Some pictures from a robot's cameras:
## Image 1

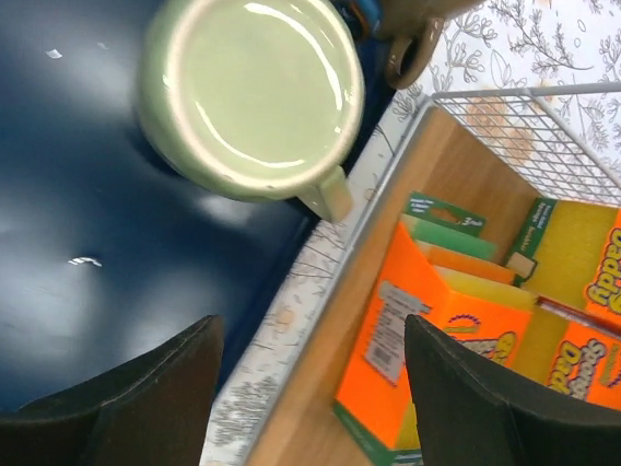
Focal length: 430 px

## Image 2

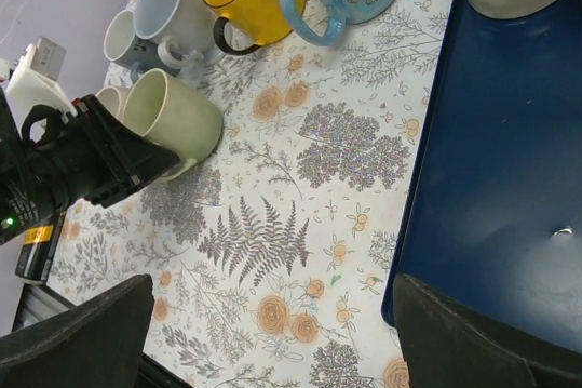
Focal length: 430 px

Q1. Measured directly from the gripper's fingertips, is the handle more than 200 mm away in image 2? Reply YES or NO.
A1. YES

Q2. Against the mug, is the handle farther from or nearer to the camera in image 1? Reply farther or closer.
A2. farther

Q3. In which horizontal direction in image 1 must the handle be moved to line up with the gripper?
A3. left

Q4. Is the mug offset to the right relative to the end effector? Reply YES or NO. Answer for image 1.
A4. NO

